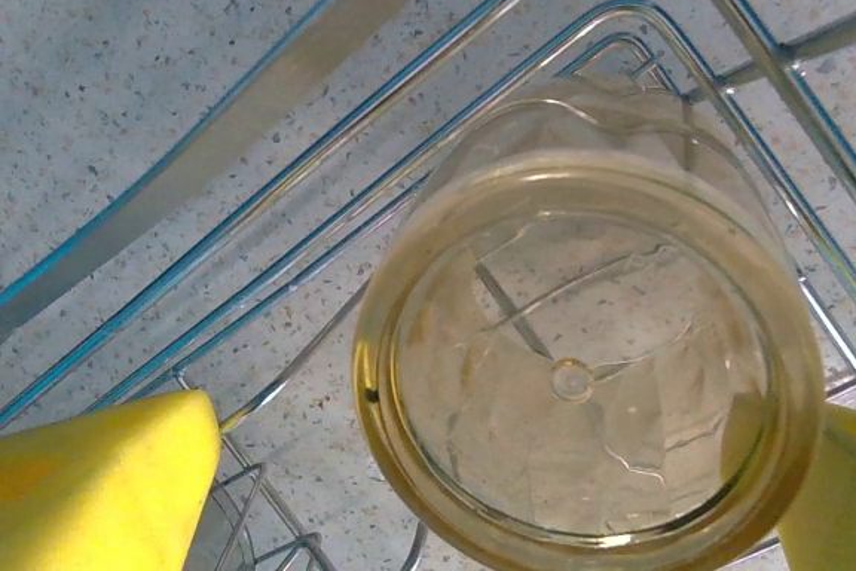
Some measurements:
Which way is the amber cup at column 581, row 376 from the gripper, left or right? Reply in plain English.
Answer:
From the hand's current position, the amber cup at column 581, row 376 is to the right.
